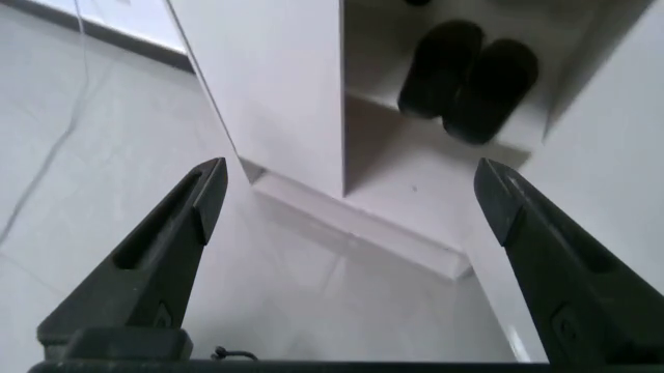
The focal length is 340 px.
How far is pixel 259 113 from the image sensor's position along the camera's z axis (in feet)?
2.05

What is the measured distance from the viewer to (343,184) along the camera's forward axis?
69.6cm

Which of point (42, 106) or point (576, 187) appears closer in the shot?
point (576, 187)

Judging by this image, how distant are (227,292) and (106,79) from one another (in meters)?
0.93

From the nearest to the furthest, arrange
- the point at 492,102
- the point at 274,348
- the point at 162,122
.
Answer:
the point at 492,102 → the point at 274,348 → the point at 162,122

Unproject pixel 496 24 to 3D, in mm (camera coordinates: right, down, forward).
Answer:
(295, -281, 607)

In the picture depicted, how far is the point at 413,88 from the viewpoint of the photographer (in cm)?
54.8

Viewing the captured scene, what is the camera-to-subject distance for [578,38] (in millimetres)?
562

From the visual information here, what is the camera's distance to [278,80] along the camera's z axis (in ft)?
1.74

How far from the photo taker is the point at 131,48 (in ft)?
4.14

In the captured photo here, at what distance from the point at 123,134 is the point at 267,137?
669 millimetres

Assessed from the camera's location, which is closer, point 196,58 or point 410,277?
point 196,58

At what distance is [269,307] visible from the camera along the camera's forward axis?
0.79 m

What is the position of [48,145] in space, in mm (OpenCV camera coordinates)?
(-895, -114, 1077)

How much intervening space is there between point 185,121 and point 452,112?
869 millimetres

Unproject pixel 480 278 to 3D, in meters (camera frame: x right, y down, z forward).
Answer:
(0.269, 0.173, 0.609)

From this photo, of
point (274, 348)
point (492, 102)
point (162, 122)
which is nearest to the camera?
point (492, 102)

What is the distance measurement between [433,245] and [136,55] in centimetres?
123.2

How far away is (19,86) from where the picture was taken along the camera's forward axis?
4.010 feet

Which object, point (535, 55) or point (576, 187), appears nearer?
point (576, 187)

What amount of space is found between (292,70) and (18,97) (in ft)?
4.12

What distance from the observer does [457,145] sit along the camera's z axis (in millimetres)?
782

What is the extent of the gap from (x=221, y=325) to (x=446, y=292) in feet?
1.72
